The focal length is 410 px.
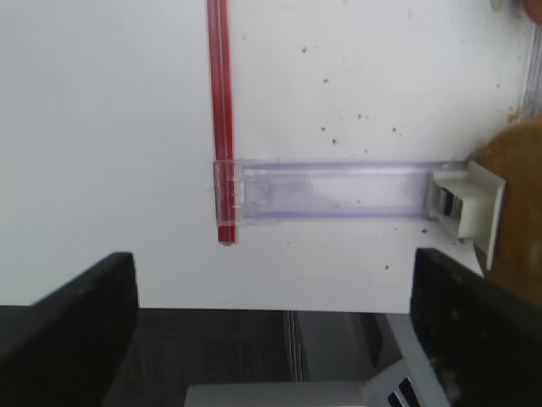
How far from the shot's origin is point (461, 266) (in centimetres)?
10.4

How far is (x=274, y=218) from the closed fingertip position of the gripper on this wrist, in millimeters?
129

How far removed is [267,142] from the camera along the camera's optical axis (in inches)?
9.27

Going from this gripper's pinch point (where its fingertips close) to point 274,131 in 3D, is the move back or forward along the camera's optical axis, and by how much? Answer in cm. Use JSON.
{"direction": "forward", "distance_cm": 11.2}

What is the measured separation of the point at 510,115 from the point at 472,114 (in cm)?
2.0

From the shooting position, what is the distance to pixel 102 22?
0.715 ft

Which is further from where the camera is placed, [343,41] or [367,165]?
[367,165]

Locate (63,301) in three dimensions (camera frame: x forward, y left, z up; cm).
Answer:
(8.8, 4.4, -2.5)

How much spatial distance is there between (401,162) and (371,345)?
429 mm

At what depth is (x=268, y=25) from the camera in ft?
0.709

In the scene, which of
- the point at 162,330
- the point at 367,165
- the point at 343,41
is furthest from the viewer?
the point at 162,330

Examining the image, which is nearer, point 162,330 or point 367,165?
point 367,165

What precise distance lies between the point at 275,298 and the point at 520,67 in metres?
0.192

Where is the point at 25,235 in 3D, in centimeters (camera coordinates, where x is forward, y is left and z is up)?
(25.9, 15.2, -3.2)

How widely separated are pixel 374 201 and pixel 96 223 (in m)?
0.169

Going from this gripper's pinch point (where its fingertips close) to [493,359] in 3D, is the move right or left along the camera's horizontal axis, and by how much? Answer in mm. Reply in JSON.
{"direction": "right", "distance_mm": 41}

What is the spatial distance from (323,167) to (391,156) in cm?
3.9

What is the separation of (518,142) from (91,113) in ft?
0.707

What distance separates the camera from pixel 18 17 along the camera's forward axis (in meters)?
0.218

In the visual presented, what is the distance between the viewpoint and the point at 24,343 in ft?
0.235

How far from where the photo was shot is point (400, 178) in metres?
0.240

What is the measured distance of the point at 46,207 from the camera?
0.827 ft

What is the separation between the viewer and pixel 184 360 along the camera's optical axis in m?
1.184

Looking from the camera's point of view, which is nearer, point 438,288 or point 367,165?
point 438,288

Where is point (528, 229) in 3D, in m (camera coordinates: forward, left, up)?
(0.176, -0.107, -0.019)

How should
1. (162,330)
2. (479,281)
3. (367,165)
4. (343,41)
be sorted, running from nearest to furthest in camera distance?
(479,281) < (343,41) < (367,165) < (162,330)

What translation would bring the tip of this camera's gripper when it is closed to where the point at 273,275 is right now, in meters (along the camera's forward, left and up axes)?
(0.141, 0.000, -0.030)
